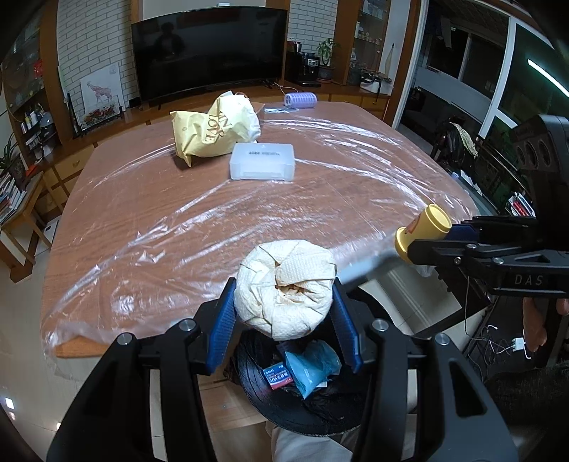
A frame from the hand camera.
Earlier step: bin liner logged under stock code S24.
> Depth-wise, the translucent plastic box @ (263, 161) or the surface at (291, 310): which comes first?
surface at (291, 310)
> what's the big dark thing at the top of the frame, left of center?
A flat-screen TV.
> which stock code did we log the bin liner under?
The bin liner was logged under S24.
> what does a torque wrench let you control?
It lets you control how tightly a bolt or nut is turned.
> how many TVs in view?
Just one.
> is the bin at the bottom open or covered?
It's open at the top.
